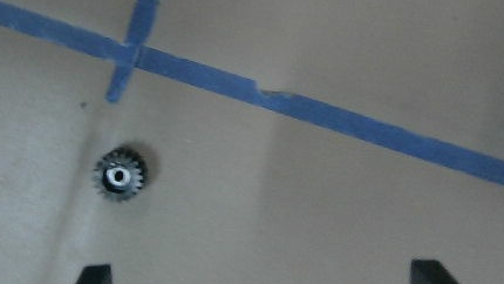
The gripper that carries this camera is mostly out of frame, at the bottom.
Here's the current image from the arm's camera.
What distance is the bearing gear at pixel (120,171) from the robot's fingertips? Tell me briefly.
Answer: Around 0.094 meters, I'd say.
